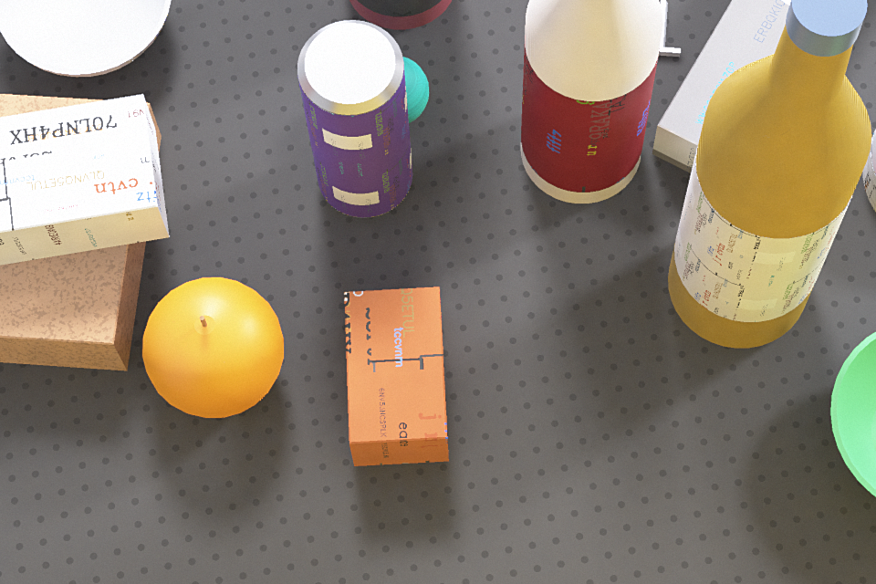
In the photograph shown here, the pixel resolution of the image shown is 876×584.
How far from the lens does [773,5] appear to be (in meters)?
1.073

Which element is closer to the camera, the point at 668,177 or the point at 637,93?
the point at 637,93

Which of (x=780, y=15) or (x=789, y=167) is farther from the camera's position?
(x=780, y=15)

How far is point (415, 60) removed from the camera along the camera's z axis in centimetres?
110.8

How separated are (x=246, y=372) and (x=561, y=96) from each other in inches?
8.32

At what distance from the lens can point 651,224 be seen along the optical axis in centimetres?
106.7

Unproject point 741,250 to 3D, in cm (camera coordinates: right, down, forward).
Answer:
(14.4, -2.0, 92.2)

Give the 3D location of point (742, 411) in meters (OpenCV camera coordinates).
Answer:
(0.161, 0.064, 1.026)

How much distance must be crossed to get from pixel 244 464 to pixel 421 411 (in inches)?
4.12

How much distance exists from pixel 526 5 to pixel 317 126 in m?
0.197

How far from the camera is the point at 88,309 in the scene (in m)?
1.010

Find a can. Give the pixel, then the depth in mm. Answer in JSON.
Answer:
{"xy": [357, 117], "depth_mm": 954}

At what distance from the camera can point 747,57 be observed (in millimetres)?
1062

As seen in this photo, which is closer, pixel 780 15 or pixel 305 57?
pixel 305 57

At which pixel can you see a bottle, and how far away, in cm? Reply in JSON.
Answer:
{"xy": [771, 181], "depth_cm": 85.8}

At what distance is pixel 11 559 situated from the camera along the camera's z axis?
100.6 cm

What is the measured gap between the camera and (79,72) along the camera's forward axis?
1.075 meters

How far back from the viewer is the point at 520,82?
1.101m

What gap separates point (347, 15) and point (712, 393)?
0.305 metres
